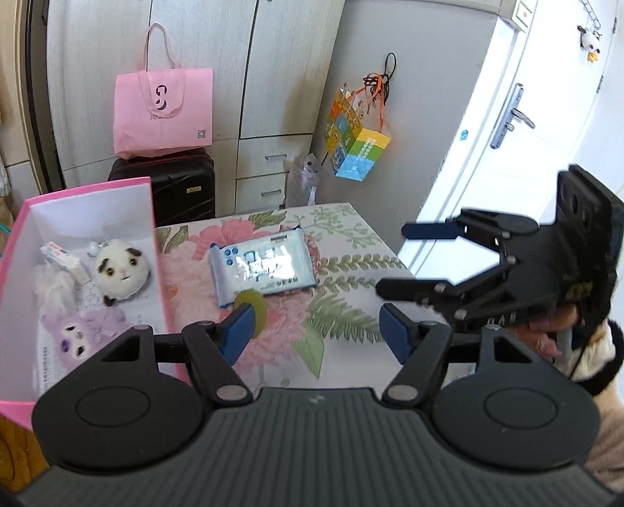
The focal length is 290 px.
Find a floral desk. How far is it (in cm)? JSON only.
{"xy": [343, 308], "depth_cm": 39.4}
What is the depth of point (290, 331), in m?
0.349
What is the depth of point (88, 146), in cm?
71.9
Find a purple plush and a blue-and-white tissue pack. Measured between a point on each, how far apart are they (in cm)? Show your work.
Purple plush: at (78, 334), depth: about 22.3 cm
Blue-and-white tissue pack: at (263, 267), depth: about 35.7 cm
Difference across the image: about 20.2 cm
Depth difference = 35.7 - 22.3 = 13.4 cm
Distance = sqrt(difference across the image^2 + depth difference^2) = sqrt(20.2^2 + 13.4^2) = 24.2 cm
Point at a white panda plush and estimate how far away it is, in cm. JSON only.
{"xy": [119, 271], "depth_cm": 27.4}
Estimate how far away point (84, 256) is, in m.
0.332
